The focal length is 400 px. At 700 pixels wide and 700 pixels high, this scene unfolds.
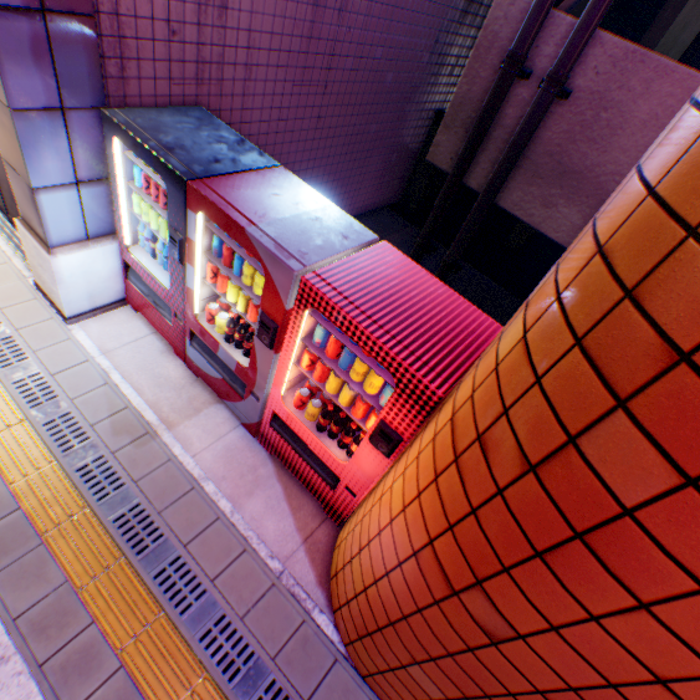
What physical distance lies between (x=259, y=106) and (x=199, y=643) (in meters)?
4.98

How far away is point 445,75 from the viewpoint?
6.69 metres

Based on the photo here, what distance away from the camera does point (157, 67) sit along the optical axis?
3.35m

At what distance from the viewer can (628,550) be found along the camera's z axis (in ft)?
3.66

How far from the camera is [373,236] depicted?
3007 millimetres

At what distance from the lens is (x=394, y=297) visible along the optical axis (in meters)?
2.57

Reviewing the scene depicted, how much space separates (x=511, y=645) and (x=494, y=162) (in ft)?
18.4

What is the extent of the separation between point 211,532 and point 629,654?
2.88m

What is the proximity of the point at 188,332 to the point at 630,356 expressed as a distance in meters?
3.57

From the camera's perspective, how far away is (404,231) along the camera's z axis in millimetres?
7665

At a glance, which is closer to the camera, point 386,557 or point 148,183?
point 386,557

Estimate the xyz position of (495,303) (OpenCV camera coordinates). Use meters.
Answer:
(2.51, -0.80, 6.91)

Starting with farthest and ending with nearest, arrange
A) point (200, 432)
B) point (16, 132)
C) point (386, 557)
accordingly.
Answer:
1. point (200, 432)
2. point (16, 132)
3. point (386, 557)

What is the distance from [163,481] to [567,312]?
3.35 m

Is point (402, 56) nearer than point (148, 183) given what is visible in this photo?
No

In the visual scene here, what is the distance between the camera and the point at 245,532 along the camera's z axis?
10.9 ft

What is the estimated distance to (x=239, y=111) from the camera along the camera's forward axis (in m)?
4.20

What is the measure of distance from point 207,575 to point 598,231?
3.34 m

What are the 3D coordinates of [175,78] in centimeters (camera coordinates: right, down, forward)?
(-156, -242, 352)

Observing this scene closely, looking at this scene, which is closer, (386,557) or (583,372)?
(583,372)

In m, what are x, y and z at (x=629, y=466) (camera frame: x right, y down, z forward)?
(0.74, 0.31, 1.07)

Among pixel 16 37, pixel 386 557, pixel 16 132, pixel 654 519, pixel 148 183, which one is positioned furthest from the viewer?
pixel 148 183

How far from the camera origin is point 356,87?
17.3ft
